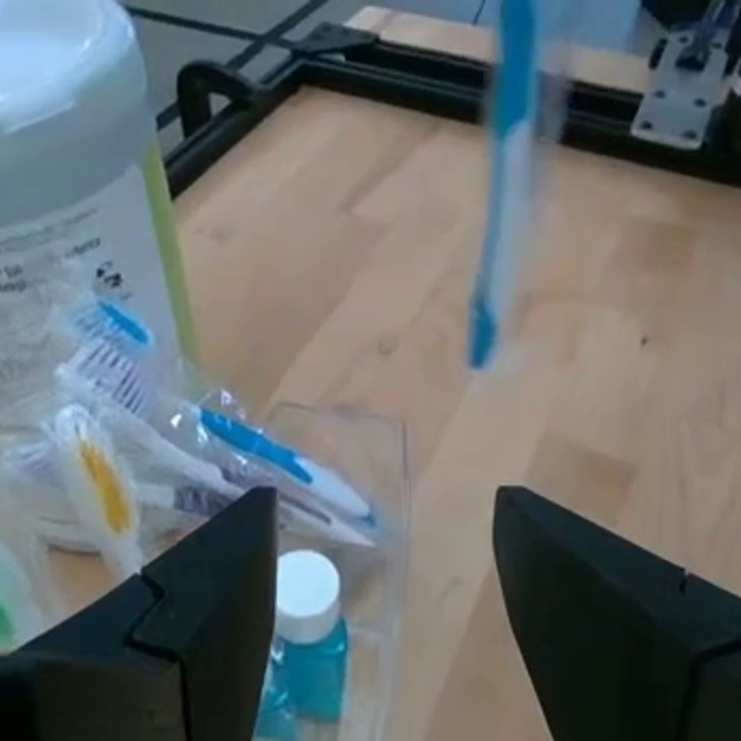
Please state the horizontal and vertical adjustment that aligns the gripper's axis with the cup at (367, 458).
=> right 0.014 m, down 0.098 m
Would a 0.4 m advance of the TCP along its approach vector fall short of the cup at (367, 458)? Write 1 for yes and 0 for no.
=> 0
